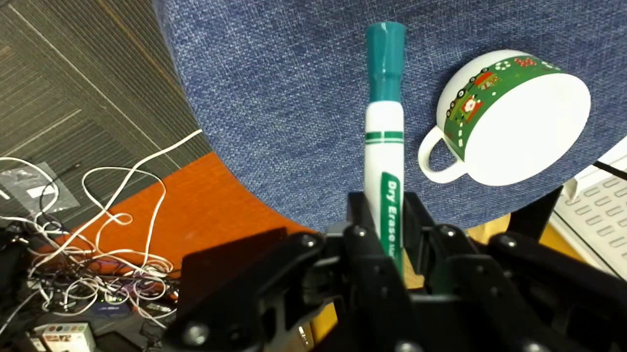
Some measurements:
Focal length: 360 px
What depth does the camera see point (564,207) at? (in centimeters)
145.9 cm
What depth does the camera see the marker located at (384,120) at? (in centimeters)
15.9 cm
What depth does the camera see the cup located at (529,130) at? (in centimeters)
33.9 cm
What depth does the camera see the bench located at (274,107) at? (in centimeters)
35.7 cm
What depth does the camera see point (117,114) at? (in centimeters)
114.3 cm
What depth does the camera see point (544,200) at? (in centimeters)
109.6 cm
